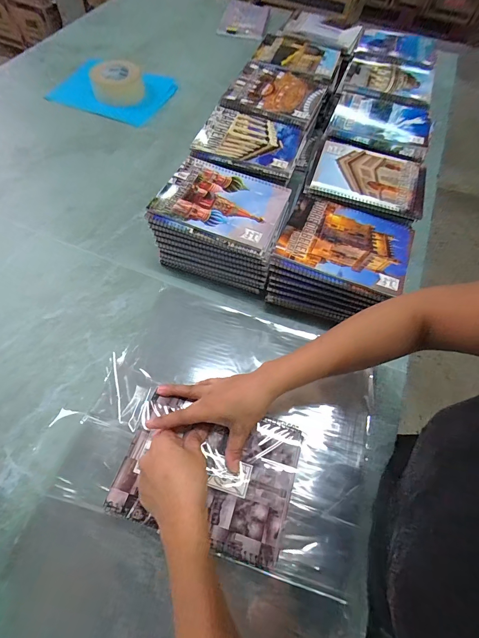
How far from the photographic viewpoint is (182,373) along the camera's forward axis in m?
0.515

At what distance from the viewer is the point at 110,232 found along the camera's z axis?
634mm

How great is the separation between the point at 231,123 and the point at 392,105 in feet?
1.260

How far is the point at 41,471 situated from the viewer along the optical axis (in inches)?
16.45

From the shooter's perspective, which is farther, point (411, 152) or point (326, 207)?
point (411, 152)

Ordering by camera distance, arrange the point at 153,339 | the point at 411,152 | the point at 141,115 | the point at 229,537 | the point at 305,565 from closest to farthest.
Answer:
the point at 229,537 < the point at 305,565 < the point at 153,339 < the point at 411,152 < the point at 141,115

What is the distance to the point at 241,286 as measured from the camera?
568 mm

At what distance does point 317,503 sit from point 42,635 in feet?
1.130

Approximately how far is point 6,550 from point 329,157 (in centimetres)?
77.2

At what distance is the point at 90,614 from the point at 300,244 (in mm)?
539

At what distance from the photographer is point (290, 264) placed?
485mm

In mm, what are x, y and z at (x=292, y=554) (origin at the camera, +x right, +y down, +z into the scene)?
(66, 296, 399)

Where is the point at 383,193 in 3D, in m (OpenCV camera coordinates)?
(0.259, -0.227, 0.571)

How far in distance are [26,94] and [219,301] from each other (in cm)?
89.2

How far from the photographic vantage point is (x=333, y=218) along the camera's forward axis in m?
0.527

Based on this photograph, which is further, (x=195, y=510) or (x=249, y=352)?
(x=249, y=352)

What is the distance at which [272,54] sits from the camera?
78.7 centimetres

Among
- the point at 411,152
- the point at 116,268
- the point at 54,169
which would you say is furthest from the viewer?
the point at 54,169

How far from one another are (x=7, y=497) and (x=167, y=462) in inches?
9.93

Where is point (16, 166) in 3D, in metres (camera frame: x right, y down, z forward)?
(-0.508, -0.347, 0.722)

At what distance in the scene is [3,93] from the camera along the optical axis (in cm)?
89.1

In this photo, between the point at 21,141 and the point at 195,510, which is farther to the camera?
the point at 21,141

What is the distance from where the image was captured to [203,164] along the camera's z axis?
56.6cm
